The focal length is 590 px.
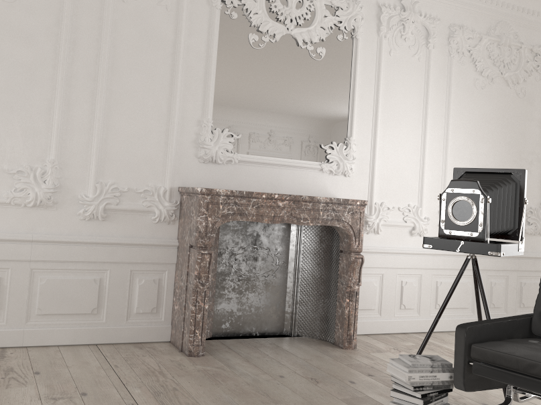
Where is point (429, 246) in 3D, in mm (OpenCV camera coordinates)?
(1061, 288, 4025)

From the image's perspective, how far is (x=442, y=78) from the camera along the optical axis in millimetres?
5958

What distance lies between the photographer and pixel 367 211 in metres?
5.60

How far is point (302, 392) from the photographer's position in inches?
149

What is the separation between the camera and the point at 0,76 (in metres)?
4.15

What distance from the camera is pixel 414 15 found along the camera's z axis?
18.7 feet

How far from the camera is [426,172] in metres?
5.90

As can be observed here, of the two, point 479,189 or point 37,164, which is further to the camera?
point 37,164

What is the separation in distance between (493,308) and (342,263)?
7.29ft

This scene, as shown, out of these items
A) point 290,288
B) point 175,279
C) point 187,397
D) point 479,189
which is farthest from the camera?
point 290,288

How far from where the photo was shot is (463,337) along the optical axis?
3254 mm

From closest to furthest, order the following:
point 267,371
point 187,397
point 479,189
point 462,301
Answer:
point 187,397, point 479,189, point 267,371, point 462,301

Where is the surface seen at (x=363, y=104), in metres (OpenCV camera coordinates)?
(0.87, -0.92, 5.55)

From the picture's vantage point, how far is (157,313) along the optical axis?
4.74m

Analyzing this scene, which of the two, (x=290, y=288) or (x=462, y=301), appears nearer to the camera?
(x=290, y=288)

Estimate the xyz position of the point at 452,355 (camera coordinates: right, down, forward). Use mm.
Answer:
(1510, 1273, 5078)

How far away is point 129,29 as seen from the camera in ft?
14.9

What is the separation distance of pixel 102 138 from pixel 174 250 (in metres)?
1.05

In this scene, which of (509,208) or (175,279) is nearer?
(509,208)

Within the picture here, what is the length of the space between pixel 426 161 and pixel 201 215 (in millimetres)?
2595

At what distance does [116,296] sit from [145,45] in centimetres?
198

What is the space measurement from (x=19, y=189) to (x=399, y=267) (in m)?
3.49

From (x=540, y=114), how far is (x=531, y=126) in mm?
207
